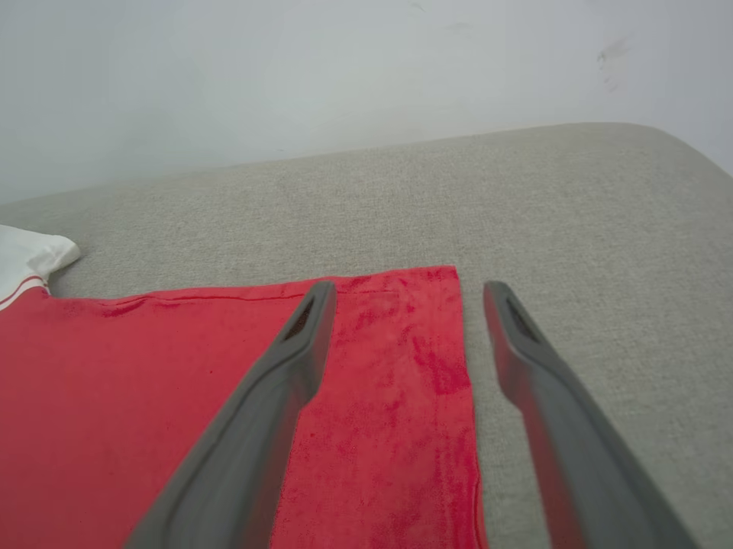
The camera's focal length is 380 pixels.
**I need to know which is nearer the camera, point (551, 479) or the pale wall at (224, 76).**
point (551, 479)

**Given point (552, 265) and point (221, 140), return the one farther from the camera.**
point (221, 140)

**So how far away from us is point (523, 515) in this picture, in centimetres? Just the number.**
14.5

